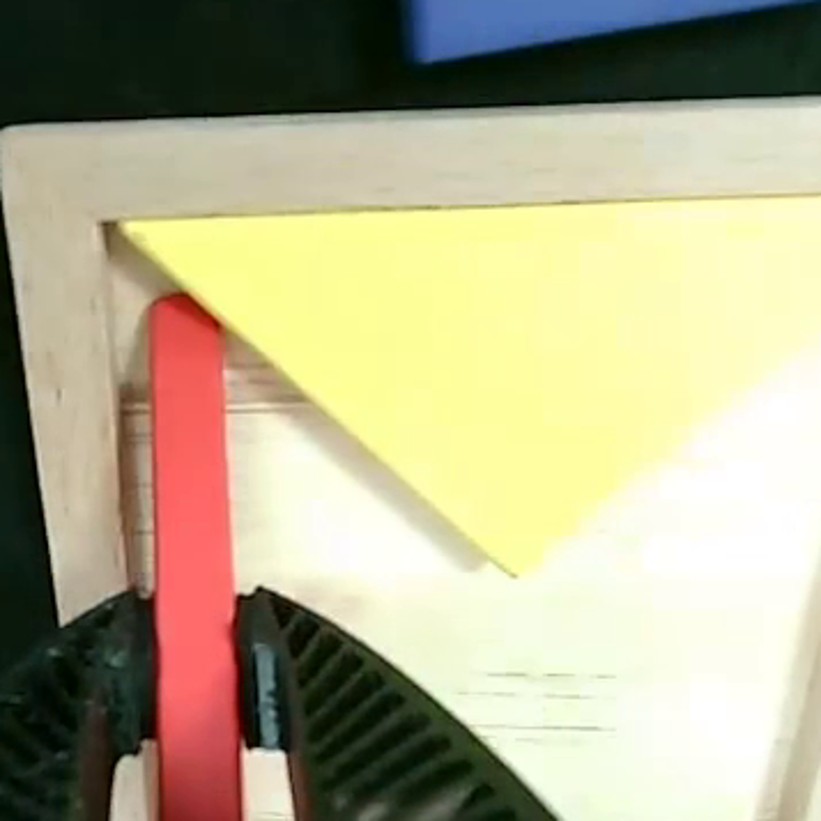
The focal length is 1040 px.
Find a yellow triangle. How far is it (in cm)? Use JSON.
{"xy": [539, 339], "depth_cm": 13.2}
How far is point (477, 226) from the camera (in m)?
0.125
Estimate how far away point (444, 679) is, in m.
0.161
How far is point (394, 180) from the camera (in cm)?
12.2
